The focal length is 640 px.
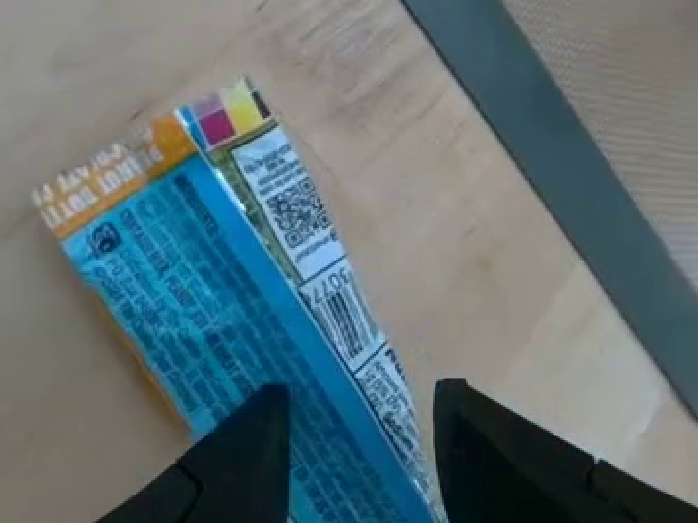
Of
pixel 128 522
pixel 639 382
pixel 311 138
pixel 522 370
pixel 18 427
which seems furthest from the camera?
pixel 639 382

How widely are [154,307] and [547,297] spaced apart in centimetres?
10.1

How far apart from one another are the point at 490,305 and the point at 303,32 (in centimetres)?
7.5

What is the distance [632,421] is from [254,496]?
0.137m

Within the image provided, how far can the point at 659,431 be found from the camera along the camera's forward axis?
17.9 cm

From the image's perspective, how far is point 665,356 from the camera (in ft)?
0.600

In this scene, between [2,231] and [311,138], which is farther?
[311,138]

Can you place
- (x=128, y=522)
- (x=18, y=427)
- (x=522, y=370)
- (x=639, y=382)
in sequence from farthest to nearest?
(x=639, y=382), (x=522, y=370), (x=18, y=427), (x=128, y=522)

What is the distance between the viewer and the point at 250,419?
3.45 inches

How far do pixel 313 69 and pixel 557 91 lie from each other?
0.237 feet

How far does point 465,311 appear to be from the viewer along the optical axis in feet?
0.487

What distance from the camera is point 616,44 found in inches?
7.38

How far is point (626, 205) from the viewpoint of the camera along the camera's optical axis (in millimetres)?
182

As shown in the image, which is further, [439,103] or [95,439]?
[439,103]

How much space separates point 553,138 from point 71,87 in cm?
11.8

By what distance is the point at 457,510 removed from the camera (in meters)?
0.094

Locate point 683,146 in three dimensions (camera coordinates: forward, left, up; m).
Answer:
(0.198, -0.098, 0.034)

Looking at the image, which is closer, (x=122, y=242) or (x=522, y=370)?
(x=122, y=242)

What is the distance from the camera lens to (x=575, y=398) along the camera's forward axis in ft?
0.536

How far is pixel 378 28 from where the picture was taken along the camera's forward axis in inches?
5.72

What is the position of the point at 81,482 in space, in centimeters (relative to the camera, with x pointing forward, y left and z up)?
(10.2, 4.5, -3.7)

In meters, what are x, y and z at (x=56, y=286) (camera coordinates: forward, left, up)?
(0.104, 0.050, -0.004)

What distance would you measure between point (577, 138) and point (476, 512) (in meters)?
0.118
